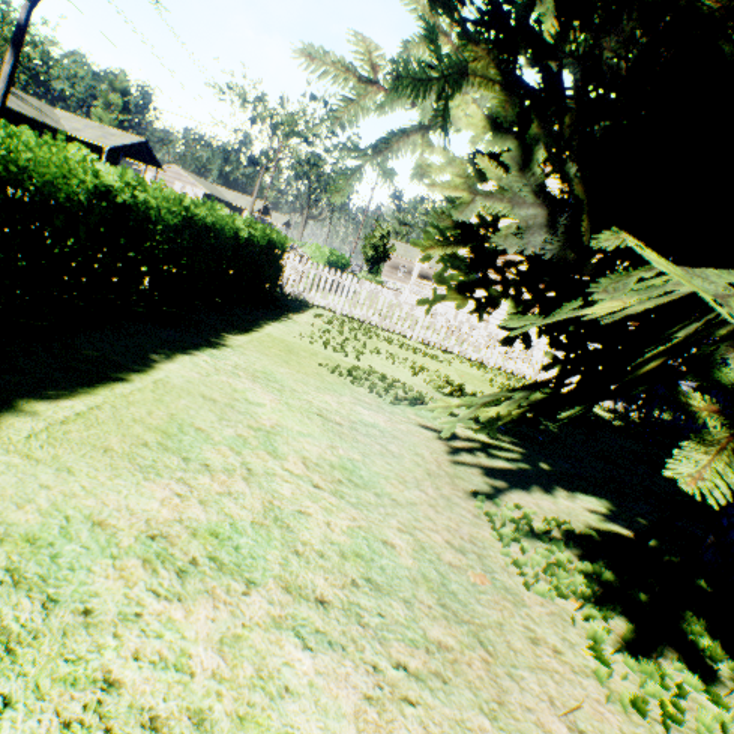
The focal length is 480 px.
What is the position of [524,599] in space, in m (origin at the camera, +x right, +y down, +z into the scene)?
(1.02, 1.51, 3.28)

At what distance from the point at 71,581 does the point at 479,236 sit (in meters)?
4.30

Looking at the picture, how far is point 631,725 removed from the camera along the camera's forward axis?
2537mm

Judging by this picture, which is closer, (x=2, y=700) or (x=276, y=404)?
(x=2, y=700)

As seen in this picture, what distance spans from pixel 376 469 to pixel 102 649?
2.82 meters

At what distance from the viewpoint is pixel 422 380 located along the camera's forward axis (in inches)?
368

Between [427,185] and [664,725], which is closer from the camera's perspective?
[664,725]

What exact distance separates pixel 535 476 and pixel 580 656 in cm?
314

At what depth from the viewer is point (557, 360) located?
803 centimetres

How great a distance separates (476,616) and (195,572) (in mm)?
1632

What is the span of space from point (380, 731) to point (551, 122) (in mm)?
3350

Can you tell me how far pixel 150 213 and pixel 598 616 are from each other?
5970mm

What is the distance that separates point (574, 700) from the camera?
2.56 m

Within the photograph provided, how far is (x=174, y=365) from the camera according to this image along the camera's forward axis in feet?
17.2

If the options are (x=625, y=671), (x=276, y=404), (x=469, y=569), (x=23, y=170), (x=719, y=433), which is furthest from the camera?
(x=276, y=404)

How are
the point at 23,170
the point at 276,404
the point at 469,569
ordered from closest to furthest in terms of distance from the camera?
the point at 469,569, the point at 23,170, the point at 276,404

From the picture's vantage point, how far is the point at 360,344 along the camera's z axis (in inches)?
424

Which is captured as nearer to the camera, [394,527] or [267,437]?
[394,527]

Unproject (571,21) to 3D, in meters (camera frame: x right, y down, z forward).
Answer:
(1.18, -2.01, 2.73)

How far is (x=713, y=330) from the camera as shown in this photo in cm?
290

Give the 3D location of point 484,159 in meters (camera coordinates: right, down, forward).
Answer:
(1.08, -1.93, 4.41)

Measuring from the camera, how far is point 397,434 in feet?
18.5

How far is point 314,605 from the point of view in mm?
2515
